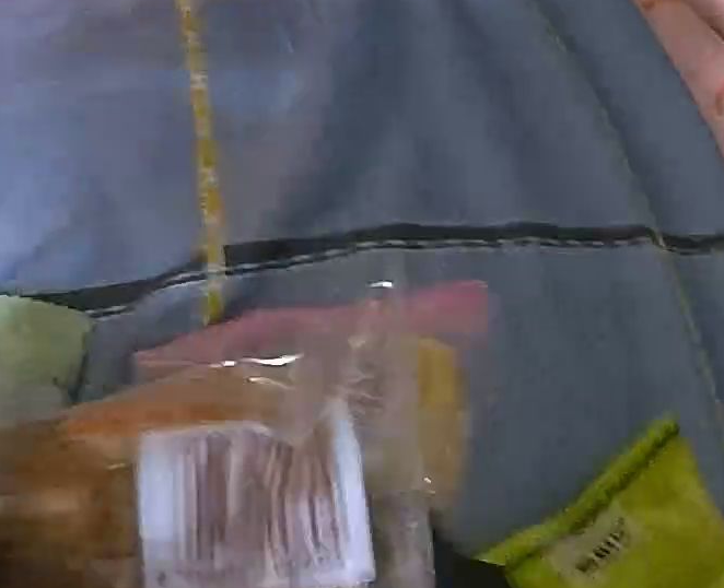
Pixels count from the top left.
pixel column 693, row 485 camera distance - 0.160 meters
camera-nearest of pixel column 213, row 232 and pixel column 536, row 198 - pixel column 213, row 232
d(pixel column 695, row 118, pixel column 213, row 232) - 0.208 meters
real distance pixel column 592, row 538 to pixel column 445, row 501 - 0.038 meters
camera depth of pixel column 695, row 118 - 0.254 meters
pixel column 592, row 538 camera distance - 0.146 meters
